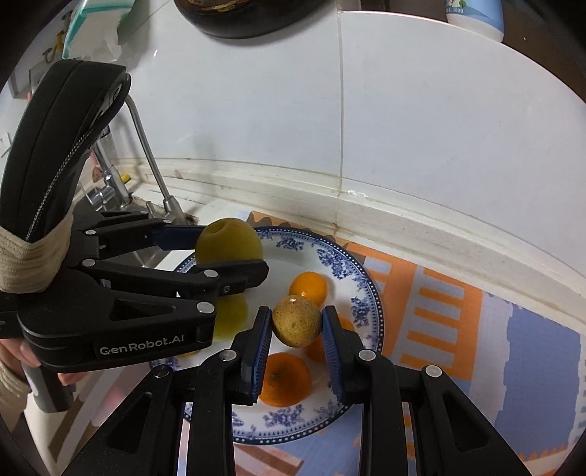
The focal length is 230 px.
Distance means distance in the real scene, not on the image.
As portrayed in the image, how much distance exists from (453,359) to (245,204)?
0.321 metres

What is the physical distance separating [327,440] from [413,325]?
4.80 inches

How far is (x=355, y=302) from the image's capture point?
0.189 metres

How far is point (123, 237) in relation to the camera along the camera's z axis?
11.0cm

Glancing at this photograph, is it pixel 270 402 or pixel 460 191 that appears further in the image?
pixel 460 191

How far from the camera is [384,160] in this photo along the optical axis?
19.9 centimetres

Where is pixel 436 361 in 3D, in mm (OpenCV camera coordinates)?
(119, 94, 149)

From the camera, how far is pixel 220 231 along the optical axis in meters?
0.140

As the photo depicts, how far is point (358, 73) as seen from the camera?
147 millimetres

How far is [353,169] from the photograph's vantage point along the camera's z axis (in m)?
0.224

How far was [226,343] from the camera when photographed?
17.5cm

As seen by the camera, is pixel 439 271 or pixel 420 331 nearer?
pixel 420 331

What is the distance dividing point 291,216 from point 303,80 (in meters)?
0.167

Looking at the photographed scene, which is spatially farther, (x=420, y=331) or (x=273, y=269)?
(x=273, y=269)

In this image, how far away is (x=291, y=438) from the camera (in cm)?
11.4

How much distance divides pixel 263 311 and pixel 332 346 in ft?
0.137

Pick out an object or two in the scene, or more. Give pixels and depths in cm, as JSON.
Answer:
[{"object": "brown fruit", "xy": [297, 322], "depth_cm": 10.4}, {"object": "plate", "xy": [370, 293], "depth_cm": 19.0}]

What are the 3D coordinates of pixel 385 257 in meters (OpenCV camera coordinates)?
(0.093, 0.006, 0.226)
